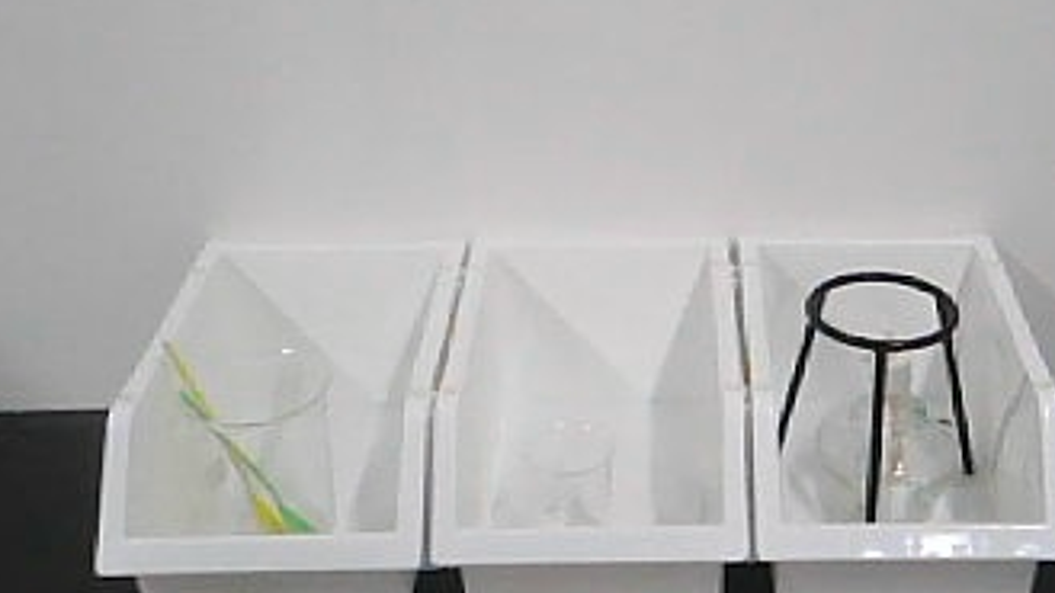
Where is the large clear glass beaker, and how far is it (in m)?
(267, 415), 0.957 m
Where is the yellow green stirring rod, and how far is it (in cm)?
(274, 508), 86.0 cm
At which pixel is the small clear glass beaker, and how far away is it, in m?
(575, 456), 0.920 m
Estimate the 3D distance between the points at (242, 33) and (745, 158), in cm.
29.7
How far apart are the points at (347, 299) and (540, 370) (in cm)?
12.4
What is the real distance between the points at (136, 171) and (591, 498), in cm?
33.0
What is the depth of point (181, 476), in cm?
82.8
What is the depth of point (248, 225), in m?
0.937
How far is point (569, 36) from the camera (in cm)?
89.8
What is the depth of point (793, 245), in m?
0.946
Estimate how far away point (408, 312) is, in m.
0.947
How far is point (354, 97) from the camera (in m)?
0.906
